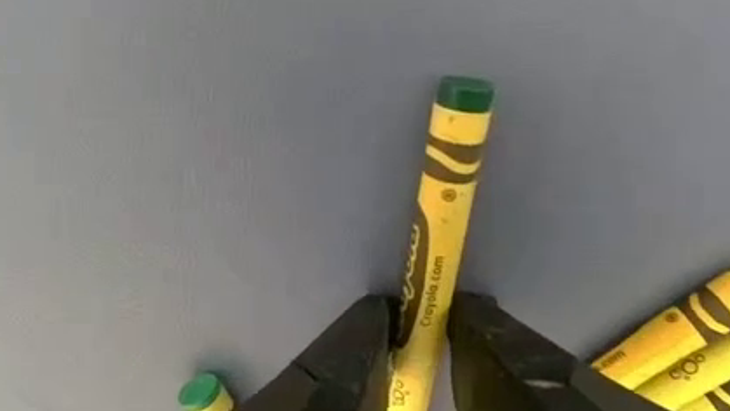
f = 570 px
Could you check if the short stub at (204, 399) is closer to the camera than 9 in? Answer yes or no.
Yes.
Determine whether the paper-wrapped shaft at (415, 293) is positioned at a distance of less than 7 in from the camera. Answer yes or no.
Yes.
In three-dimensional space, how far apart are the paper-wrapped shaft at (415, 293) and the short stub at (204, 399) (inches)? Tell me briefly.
Approximately 1.7 in.
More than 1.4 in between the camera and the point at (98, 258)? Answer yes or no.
Yes.
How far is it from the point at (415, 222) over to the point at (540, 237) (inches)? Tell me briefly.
0.8 in or so.
